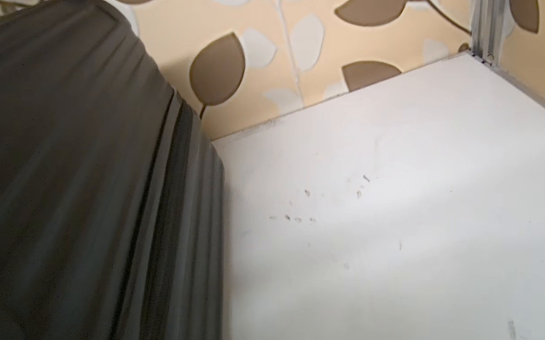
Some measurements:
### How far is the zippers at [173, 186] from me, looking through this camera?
Looks like 27.8cm.

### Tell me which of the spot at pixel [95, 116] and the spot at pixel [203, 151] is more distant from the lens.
The spot at pixel [203, 151] is farther.

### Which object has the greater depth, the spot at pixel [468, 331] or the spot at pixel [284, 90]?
The farther one is the spot at pixel [284, 90].

